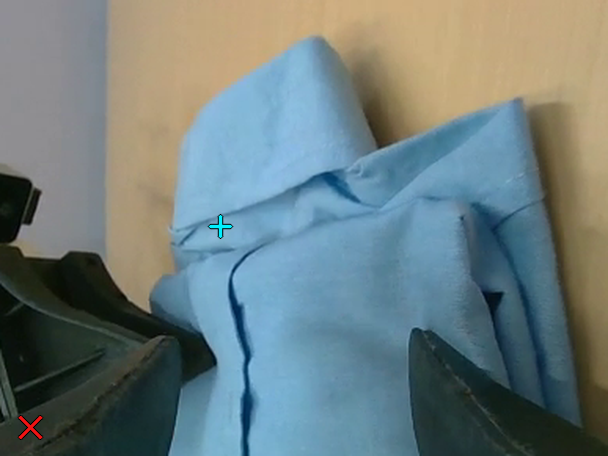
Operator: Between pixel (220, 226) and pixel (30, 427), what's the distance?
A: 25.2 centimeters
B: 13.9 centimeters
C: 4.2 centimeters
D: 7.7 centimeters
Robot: B
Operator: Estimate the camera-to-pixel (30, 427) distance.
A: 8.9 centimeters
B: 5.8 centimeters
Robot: A
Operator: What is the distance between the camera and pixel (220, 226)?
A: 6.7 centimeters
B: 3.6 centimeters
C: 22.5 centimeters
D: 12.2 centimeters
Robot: C
